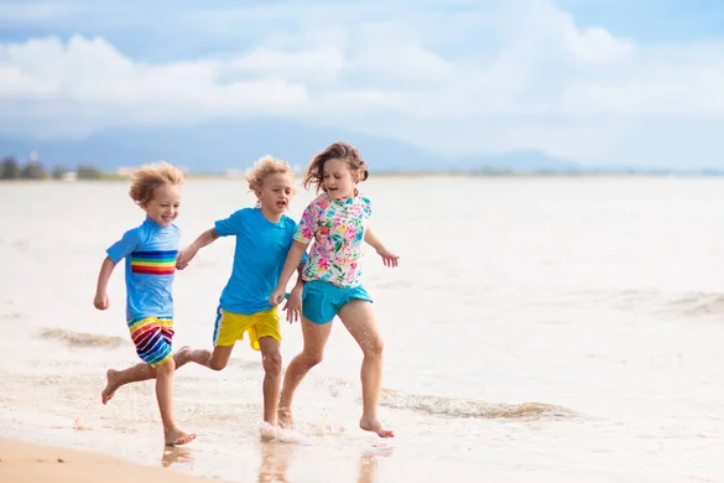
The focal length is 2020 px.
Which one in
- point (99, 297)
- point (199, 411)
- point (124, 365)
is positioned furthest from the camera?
point (124, 365)

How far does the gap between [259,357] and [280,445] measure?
6.83 metres

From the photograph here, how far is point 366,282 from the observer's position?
32.6 metres

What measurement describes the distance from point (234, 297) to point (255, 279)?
0.17 metres

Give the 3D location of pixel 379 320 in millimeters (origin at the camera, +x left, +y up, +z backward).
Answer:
(-211, -958, -24655)

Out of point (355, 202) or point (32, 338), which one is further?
point (32, 338)

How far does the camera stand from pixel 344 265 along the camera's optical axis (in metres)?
12.1

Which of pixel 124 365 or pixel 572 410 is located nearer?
pixel 572 410

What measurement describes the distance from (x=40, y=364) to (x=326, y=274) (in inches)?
262

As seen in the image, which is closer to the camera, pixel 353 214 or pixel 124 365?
pixel 353 214

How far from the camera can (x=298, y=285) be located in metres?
12.1

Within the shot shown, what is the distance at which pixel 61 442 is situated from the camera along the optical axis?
11.5 m

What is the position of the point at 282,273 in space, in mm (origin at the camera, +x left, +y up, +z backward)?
(466, -186, -11891)

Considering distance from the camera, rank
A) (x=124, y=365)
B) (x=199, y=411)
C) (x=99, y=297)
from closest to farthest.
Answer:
(x=99, y=297), (x=199, y=411), (x=124, y=365)

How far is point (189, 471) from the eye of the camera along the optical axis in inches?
408

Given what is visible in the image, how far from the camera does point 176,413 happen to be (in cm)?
1406

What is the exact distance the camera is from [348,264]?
1208 centimetres

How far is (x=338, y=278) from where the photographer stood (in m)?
12.0

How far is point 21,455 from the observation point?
410 inches

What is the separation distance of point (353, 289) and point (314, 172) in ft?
2.42

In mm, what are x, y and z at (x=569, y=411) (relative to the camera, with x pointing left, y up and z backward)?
(-1507, -1233, -14653)

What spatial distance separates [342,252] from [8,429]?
229 centimetres

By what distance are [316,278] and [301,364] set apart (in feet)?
2.84
